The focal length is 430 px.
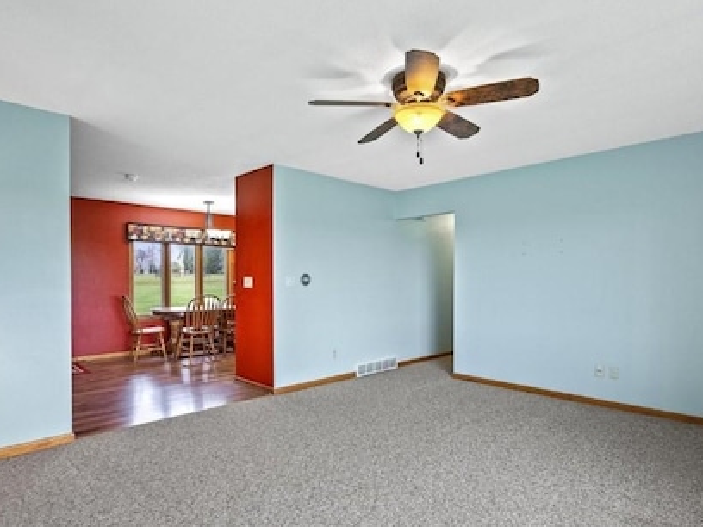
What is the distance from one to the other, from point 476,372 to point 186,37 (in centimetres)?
452

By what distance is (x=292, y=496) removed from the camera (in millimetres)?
2392

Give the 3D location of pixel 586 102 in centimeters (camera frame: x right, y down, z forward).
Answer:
(165, -112, 313)

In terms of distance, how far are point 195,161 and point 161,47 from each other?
2.37 meters

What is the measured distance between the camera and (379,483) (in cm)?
257

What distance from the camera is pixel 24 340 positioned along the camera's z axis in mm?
3034

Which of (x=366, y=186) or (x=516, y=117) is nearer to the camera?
(x=516, y=117)

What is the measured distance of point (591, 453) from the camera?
303 cm

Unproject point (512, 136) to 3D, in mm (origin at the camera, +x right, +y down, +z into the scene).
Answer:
(1394, -1092, 3851)

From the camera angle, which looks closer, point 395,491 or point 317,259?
point 395,491

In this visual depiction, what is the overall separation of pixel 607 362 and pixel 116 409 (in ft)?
15.6

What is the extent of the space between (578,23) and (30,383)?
13.3 ft

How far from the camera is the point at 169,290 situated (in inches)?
299

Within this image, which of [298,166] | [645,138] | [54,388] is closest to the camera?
[54,388]

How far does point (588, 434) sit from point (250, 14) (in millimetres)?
3688

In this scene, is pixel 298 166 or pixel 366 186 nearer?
pixel 298 166

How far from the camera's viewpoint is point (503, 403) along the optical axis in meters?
4.27

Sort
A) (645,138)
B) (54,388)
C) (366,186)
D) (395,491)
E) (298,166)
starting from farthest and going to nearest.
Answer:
(366,186)
(298,166)
(645,138)
(54,388)
(395,491)

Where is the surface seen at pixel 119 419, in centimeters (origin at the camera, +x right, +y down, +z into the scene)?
(-206, 139, 375)

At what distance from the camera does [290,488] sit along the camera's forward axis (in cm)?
249

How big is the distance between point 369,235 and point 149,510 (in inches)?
162

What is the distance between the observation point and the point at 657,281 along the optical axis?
3977 mm

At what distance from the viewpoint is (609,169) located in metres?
4.28
